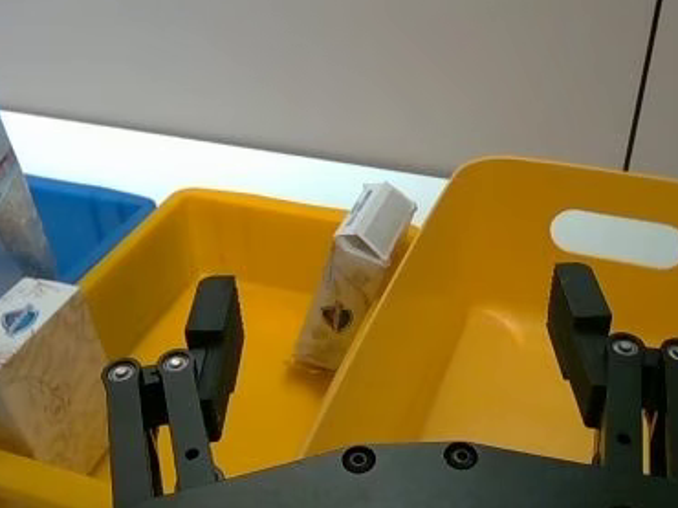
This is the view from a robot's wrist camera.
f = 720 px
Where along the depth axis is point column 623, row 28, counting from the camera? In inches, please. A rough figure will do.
21 inches
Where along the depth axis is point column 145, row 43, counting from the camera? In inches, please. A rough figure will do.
27 inches
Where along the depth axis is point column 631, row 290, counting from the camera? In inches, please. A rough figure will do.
18 inches
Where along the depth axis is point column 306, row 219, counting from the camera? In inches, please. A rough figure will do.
19 inches
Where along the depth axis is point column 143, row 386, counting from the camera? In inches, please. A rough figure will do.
6 inches
